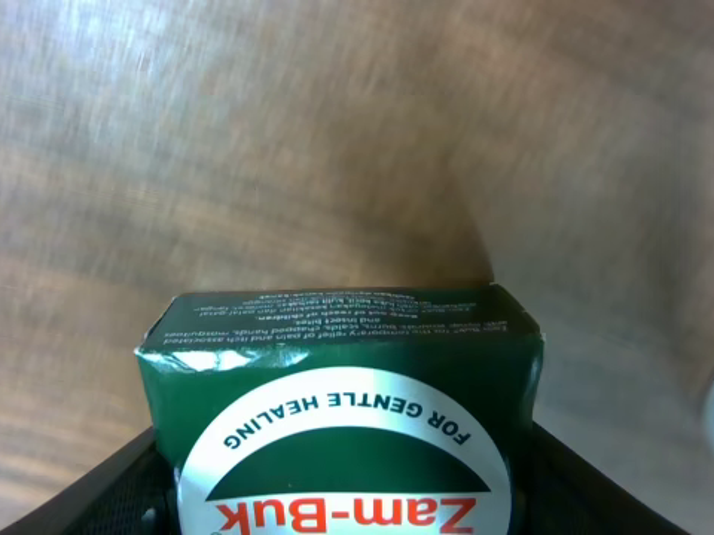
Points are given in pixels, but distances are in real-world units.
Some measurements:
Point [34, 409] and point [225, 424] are 59 millimetres apart.
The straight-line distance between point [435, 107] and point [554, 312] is 51 millimetres.
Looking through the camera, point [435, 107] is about 91 millimetres away.
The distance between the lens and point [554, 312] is 105 millimetres.
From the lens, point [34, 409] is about 103 millimetres away.
